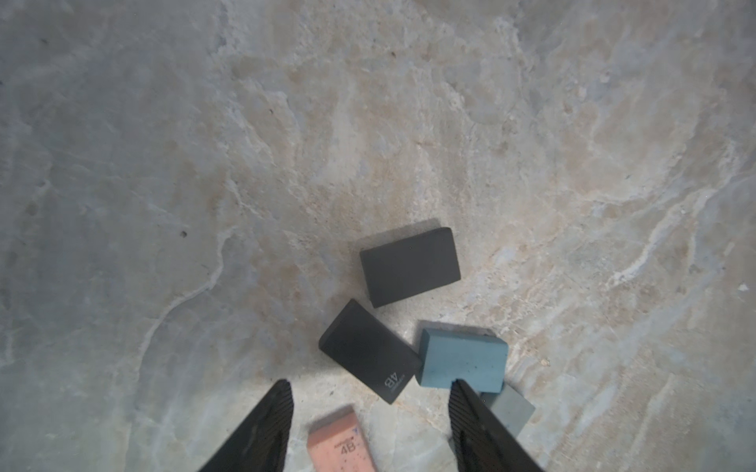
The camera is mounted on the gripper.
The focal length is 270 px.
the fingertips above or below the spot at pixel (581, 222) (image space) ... below
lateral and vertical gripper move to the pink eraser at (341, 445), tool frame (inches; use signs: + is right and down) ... -0.6, 1.9
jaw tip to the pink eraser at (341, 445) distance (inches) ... 2.0
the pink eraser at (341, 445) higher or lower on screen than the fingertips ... lower
